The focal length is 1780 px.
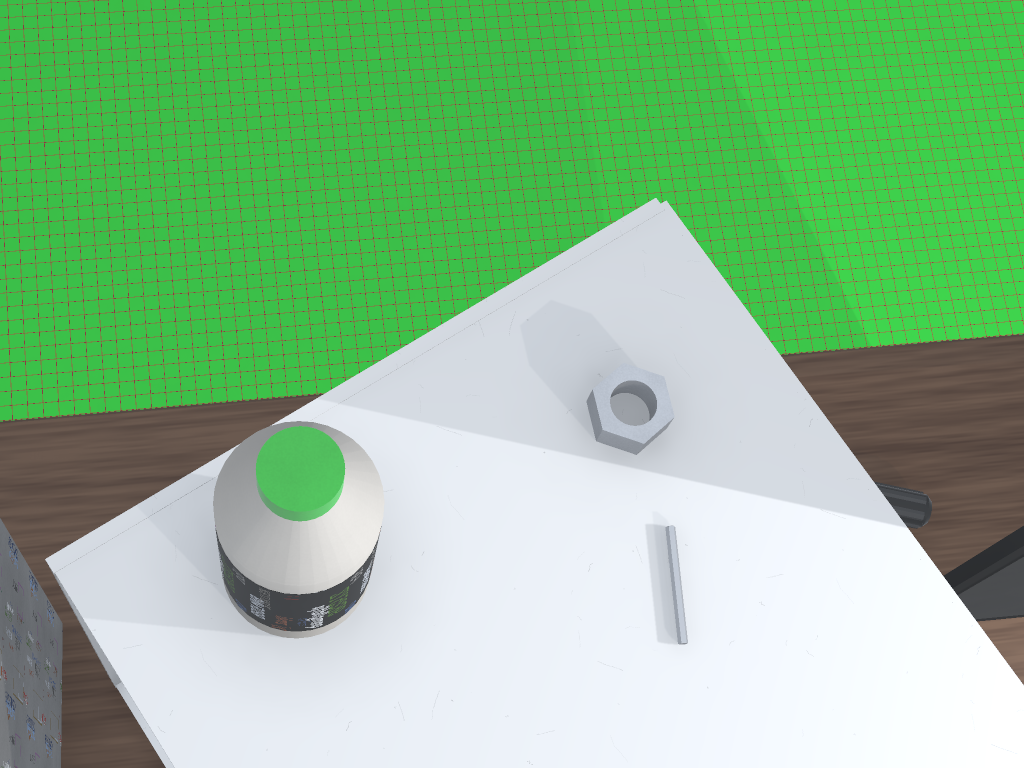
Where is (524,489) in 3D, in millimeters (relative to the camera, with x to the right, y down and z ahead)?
(5, 45, 756)

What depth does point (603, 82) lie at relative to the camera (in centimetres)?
211.9

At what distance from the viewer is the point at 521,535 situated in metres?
0.750

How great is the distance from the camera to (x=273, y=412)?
1056 millimetres

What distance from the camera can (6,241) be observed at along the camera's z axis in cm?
196.2

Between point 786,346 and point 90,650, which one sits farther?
point 786,346

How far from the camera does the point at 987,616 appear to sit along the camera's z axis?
938 mm

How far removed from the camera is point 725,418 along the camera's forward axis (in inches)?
30.63

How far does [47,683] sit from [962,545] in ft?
1.783

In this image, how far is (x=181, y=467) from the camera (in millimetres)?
1038

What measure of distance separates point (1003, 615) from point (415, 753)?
0.376 meters

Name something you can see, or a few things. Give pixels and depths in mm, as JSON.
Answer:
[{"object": "bottle", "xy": [297, 527], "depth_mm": 612}]

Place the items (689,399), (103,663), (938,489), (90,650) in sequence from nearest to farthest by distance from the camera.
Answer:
1. (689,399)
2. (103,663)
3. (90,650)
4. (938,489)

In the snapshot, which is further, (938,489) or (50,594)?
(938,489)

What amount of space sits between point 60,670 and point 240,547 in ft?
1.321

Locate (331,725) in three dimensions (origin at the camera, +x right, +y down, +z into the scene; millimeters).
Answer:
(-73, 137, 714)

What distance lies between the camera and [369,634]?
728mm

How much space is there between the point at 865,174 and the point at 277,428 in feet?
5.209
